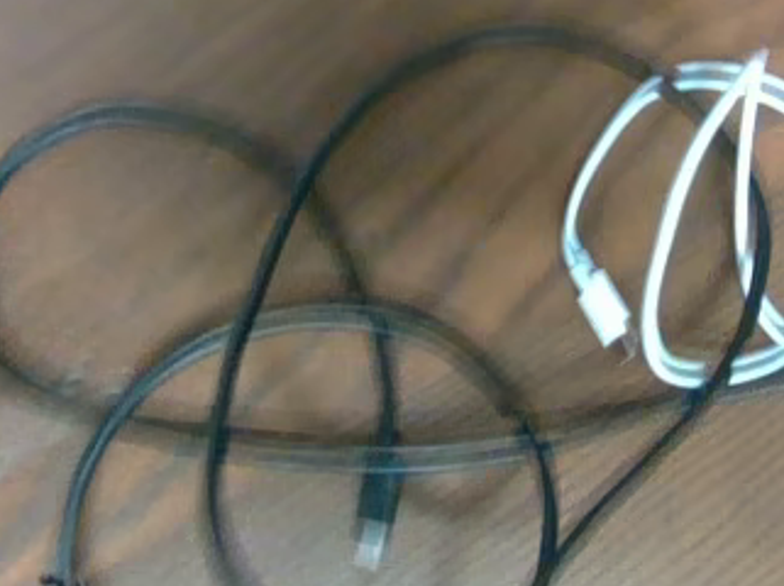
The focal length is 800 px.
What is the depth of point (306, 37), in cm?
24.0
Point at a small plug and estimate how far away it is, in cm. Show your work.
Pixel: (379, 482)
Endpoints: (365, 566), (388, 454)
Apparent size = √((388 − 365)² + (566 − 454)²) = 114 px
Real size ≈ 3.3 cm
Distance = focal length × real size ÷ apparent size = 800 × 3.3 ÷ 114 = 23.2 cm
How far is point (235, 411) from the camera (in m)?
0.230
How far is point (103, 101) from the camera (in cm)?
23.5
